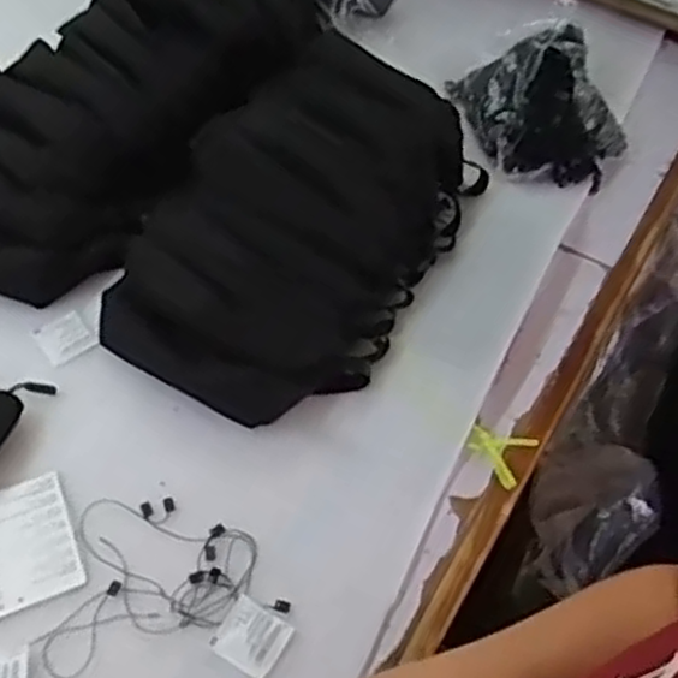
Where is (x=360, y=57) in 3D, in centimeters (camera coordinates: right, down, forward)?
(1.9, -25.1, 77.0)

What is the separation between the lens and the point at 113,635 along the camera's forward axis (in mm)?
578

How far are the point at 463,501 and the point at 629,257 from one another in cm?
30.4

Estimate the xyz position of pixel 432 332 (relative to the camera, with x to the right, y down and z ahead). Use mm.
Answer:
(75, -6, 707)

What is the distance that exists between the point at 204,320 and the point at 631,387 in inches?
25.55

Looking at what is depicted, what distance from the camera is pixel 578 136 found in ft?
2.663

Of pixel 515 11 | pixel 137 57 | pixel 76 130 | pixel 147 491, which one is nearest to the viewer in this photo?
pixel 147 491

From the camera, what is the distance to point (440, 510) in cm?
64.6

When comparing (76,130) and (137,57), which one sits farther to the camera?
(137,57)

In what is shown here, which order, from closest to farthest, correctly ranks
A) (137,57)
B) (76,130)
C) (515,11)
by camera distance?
1. (76,130)
2. (137,57)
3. (515,11)

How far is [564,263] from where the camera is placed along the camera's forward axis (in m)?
0.780

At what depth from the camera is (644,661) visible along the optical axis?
0.328 m

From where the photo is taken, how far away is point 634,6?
0.927 meters

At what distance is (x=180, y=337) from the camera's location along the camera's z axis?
0.651 metres

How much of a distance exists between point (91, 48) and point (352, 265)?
334 mm

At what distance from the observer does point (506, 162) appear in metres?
0.813

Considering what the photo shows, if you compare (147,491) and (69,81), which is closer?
(147,491)

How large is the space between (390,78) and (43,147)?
0.303 metres

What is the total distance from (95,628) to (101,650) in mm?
16

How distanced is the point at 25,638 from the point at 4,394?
0.181m

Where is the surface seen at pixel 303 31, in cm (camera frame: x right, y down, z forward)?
(-3.4, -29.1, 81.7)

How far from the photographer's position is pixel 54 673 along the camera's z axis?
1.843 feet
